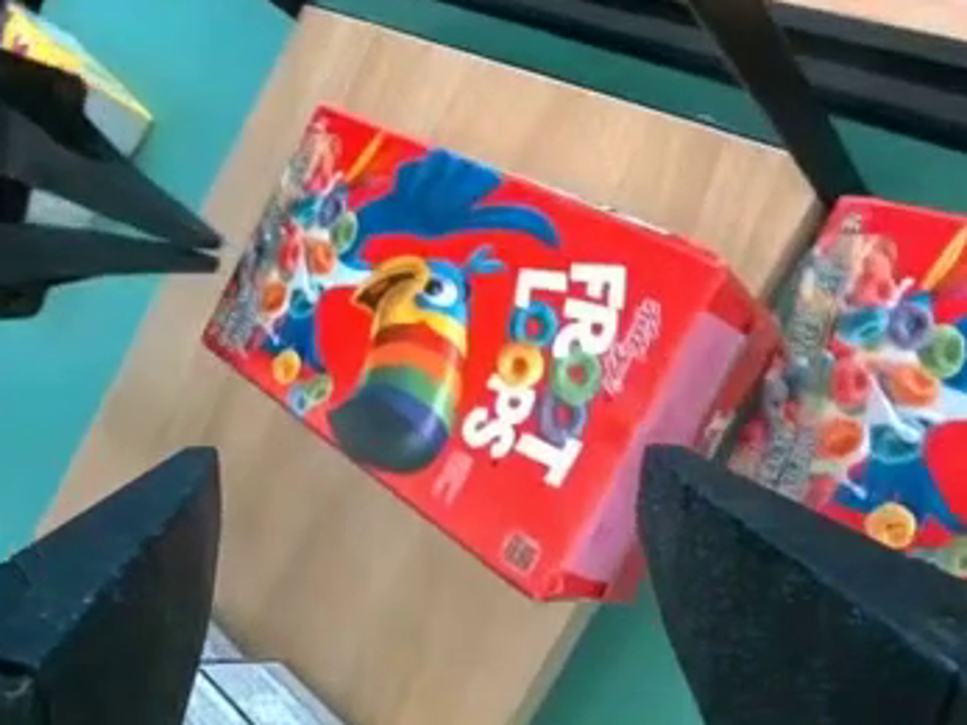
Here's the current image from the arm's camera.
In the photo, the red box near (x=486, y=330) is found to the right of the gripper.
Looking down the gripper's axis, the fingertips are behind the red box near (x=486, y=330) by 0.085 metres.
